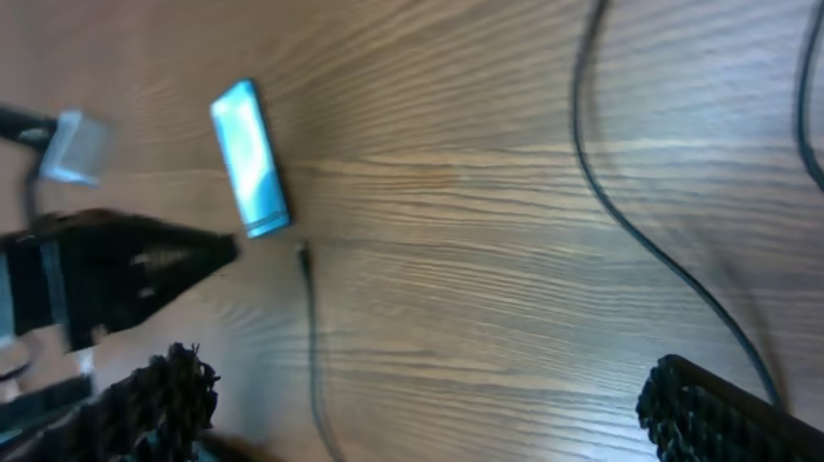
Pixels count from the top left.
Q1. How far forward is the phone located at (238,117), measured from the fingertips along where the gripper points, in cm? Round it. Write numbers in words.
A1. Thirty-nine centimetres.

Q2. Relative to the gripper, how far over to the left or right is the phone, in cm? Round it. Write numbers in words.
A2. Left: twenty-one centimetres.

